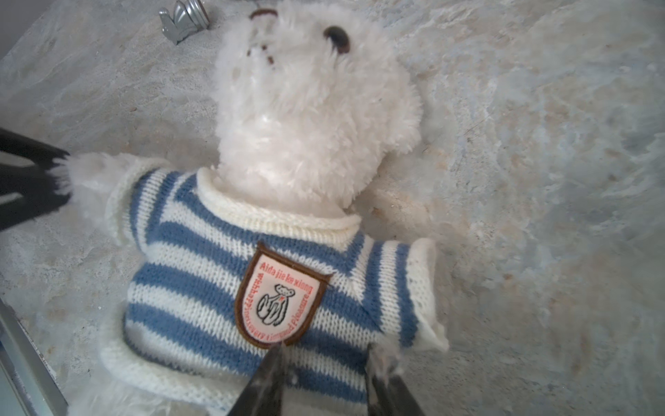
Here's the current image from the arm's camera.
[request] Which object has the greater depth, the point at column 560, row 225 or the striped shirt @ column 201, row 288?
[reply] The point at column 560, row 225
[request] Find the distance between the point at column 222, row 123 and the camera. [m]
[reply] 0.125 m
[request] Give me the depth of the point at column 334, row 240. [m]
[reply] 0.102 m
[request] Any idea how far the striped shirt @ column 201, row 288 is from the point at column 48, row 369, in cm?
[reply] 23.7 cm
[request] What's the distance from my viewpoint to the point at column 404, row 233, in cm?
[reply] 17.2 cm
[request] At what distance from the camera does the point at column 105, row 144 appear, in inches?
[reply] 10.1 in
